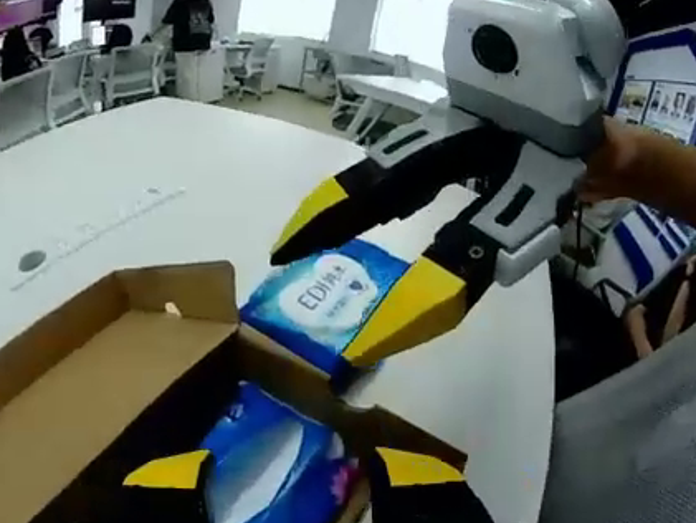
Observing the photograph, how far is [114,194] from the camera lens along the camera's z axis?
433 mm

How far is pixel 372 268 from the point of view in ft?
1.194

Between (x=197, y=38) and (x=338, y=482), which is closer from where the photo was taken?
(x=338, y=482)

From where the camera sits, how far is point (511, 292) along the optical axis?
0.460m

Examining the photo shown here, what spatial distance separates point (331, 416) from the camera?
7.33 inches

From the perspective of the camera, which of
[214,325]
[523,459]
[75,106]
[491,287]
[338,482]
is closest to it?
[338,482]

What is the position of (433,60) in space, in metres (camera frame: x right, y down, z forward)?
(1.249, -2.727, 4.097)

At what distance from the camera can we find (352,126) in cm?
219.1

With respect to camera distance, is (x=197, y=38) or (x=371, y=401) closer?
(x=371, y=401)

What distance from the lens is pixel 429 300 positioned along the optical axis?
116mm

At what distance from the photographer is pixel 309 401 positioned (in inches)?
7.37

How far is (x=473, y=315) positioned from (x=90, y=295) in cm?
40.1

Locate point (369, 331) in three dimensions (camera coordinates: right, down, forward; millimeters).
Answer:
(8, 24, 120)

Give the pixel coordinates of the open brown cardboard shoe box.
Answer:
(2, 469)

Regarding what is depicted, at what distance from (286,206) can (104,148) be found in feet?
1.442

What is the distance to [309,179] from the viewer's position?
58.1 cm

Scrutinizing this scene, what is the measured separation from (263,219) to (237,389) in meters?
0.293

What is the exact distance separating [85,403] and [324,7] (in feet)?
18.227
